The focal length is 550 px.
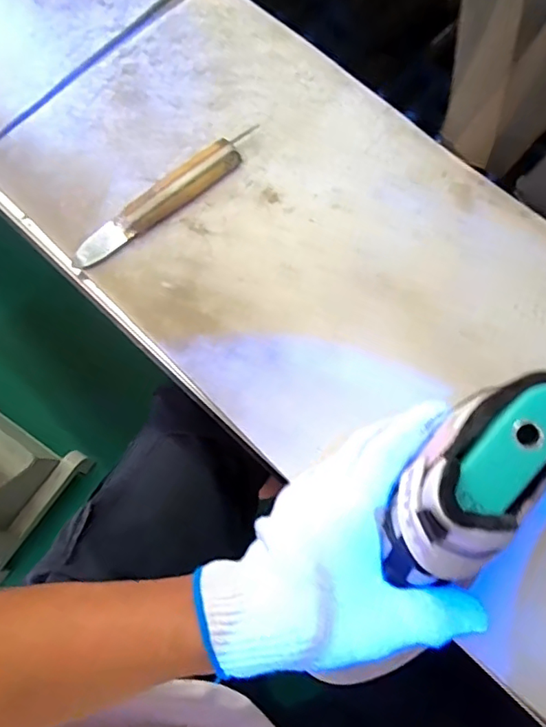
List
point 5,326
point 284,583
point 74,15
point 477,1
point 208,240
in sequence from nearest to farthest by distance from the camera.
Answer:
point 284,583 < point 477,1 < point 208,240 < point 74,15 < point 5,326

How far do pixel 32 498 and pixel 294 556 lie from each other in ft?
2.866

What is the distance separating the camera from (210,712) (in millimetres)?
412

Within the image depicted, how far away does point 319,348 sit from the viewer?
427 mm

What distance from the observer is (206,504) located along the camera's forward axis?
1.773ft

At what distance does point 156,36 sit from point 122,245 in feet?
0.739

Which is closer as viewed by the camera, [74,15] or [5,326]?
[74,15]

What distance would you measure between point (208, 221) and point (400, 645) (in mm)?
337

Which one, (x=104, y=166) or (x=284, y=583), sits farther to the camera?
(x=104, y=166)

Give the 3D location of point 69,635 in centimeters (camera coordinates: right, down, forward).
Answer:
(-11.9, 15.9, 31.8)

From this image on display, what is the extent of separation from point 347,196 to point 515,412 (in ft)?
0.834

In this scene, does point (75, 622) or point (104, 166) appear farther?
point (104, 166)

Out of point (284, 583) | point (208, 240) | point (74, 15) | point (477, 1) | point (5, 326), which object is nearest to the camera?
point (284, 583)

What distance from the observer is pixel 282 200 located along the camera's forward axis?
18.19 inches

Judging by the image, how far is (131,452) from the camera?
1.851 feet

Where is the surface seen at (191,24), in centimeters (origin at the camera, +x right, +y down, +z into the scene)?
(-7.7, -32.2, 51.8)

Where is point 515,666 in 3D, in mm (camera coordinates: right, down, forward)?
(158, 197, 355)

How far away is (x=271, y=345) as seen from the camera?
1.392ft

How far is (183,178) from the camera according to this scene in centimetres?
45.5

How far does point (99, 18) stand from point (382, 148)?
0.302 m

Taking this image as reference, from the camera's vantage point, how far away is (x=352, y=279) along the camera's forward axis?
1.436 feet

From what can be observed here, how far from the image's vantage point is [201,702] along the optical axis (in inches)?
16.38

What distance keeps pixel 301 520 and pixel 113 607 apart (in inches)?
4.97
